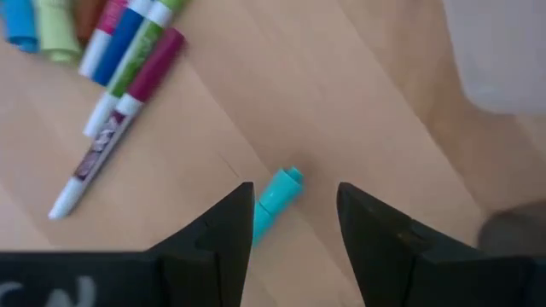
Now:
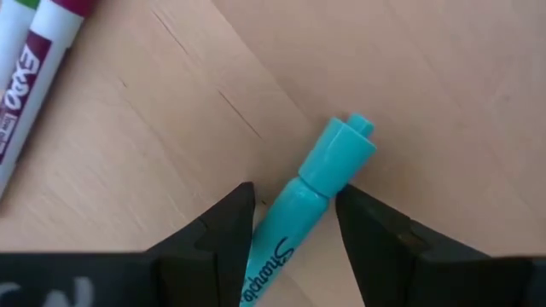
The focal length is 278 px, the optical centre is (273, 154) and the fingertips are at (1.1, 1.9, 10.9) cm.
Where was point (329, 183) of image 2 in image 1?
[273, 207]
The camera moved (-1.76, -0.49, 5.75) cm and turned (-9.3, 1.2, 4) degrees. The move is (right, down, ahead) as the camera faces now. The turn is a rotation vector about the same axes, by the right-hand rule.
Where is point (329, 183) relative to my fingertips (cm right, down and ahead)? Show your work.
In image 1: (273, 207)
Lens distortion: small
With the camera's turn undone = (273, 207) rotated by (9.3, -1.2, -4) degrees = (269, 161)
Shift in x = 269 - 329 = -60 px
Pixels from centre = 269 - 273 = -4 px
Depth = (focal length * move right - pixels from centre * move ahead) / shift = (278 * (-1.76) - (-4) * 5.75) / (-60) = (-489.28 - (-23)) / (-60) = -466.28 / (-60) = 7.8 cm
Right of the camera = (x - centre x) * depth / focal length = (329 - 273) * 7.8 / 278 = 1.6 cm
Down from the camera = (y - centre y) * depth / focal length = (183 - 154) * 7.8 / 278 = 0.8 cm
Offset = (right, down, depth) - fingertips = (1.6, 0.8, 7.8) - (1.1, 1.9, 10.9) = (0.5, -1.1, -3.1) cm
Would closing now pinch that exact spot? no
